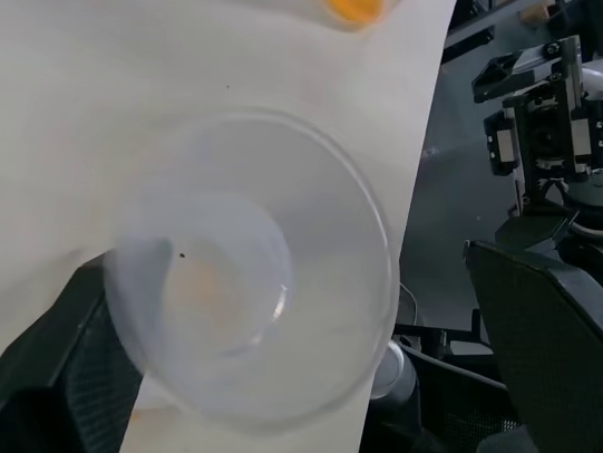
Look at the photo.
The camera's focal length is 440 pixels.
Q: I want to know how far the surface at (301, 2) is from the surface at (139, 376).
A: 13.3 in.
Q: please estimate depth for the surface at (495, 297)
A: 3.7 in.
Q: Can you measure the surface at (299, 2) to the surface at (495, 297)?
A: 12.8 in.
